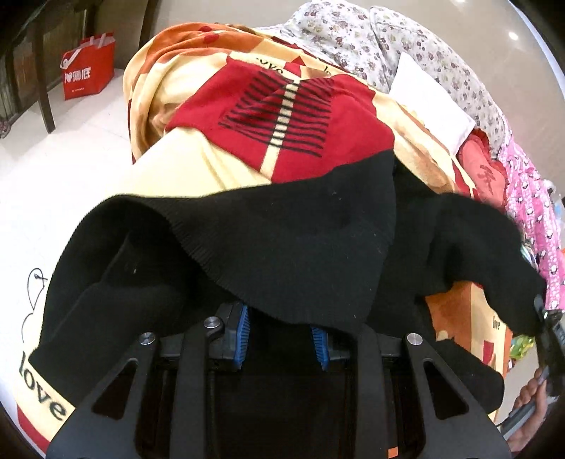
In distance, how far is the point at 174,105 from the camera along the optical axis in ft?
0.812

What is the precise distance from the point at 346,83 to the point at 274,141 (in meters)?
0.142

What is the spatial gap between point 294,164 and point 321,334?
0.511ft

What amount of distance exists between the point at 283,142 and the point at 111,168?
0.790m

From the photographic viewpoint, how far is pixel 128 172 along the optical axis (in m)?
0.140

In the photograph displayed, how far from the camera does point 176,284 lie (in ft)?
0.380

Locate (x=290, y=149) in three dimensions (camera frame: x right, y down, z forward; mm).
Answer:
(10, -80, 202)

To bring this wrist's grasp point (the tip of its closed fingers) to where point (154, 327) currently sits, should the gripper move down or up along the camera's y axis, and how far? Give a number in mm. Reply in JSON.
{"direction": "down", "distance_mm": 20}

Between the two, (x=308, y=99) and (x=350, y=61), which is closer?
(x=308, y=99)

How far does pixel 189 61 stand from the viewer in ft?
0.750

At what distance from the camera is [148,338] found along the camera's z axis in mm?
70

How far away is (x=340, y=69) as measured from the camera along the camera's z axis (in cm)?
43.2

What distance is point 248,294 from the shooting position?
0.313ft

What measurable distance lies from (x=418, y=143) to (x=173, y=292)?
38.0cm

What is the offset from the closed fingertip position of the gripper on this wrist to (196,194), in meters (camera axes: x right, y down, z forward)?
(-0.061, -0.062, 0.020)

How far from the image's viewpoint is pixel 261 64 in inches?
10.27

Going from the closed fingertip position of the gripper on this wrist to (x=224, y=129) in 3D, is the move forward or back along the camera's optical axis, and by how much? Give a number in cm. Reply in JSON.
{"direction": "forward", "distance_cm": 5.6}

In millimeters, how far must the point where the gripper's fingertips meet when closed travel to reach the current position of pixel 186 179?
105

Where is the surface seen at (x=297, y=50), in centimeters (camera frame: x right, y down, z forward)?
(3.9, -40.0, 35.7)

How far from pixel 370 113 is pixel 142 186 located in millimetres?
238

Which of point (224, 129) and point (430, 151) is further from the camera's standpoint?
point (430, 151)

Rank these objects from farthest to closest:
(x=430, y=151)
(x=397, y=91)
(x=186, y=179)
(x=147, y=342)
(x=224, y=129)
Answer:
(x=397, y=91), (x=430, y=151), (x=224, y=129), (x=186, y=179), (x=147, y=342)

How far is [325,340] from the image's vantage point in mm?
80

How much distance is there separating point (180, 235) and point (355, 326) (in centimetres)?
8.7

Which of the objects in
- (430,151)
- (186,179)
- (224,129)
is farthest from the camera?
(430,151)

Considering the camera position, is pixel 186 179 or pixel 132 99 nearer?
pixel 186 179

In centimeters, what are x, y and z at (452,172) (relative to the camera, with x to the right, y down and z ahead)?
(35.2, -11.8, 32.7)
